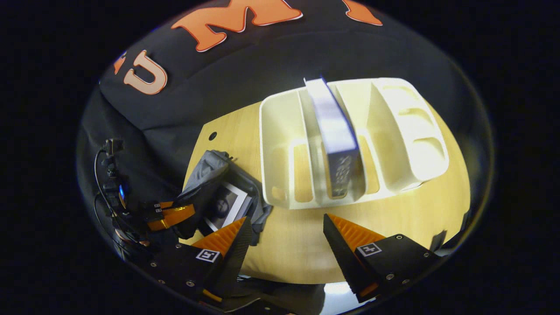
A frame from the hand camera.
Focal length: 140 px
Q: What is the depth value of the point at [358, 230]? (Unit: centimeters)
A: 9.2 cm
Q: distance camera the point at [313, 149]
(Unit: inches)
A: 14.5 in
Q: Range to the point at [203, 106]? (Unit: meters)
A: 0.560 m
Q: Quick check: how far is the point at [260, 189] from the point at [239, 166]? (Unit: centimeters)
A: 14.4 cm
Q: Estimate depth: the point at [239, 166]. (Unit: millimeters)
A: 459 mm
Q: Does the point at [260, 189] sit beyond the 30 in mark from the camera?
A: No
